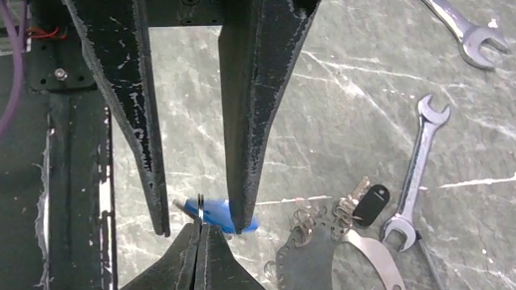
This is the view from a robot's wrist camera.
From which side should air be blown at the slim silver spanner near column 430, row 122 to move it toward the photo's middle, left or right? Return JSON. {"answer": "right"}
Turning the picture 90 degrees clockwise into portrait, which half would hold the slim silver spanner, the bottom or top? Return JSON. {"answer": "bottom"}
